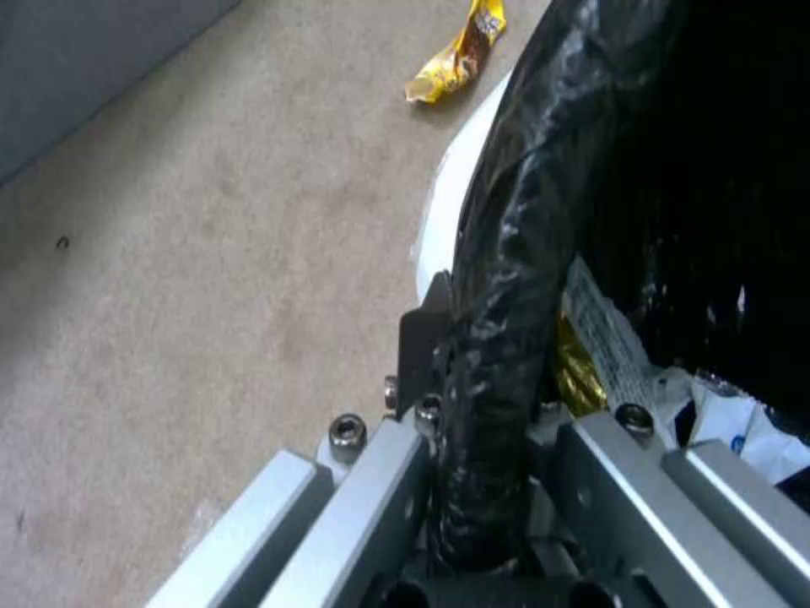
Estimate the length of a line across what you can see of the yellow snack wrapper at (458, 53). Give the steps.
True size ≈ 5.2 cm
Opposite edges: (448, 45), (478, 69)
Size in pixels = √((478 − 448)² + (69 − 45)²) = 38 px
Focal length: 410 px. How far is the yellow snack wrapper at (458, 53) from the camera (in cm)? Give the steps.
Distance = focal length × true size / size in pixels = 410 × 5.2 / 38 = 56.1 cm
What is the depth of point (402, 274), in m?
0.484
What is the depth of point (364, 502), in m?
0.083
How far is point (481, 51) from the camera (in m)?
0.576
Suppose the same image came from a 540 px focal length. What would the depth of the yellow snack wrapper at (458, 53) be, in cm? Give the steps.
Distance = focal length × true size / size in pixels = 540 × 5.2 / 38 = 73.9 cm
